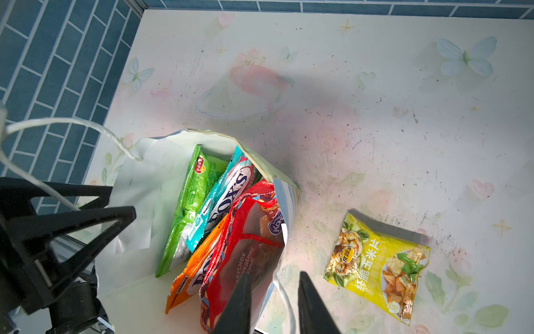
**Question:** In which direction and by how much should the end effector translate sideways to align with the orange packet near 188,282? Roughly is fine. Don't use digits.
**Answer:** Left four inches

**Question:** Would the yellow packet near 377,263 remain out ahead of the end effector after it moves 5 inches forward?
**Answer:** Yep

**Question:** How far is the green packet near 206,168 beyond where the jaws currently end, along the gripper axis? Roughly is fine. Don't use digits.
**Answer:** Six inches

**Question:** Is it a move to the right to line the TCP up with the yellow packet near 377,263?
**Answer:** Yep

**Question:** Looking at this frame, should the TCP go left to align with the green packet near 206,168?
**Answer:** Yep

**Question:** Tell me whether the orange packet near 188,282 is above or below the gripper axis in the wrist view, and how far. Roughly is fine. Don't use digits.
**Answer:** Down five inches

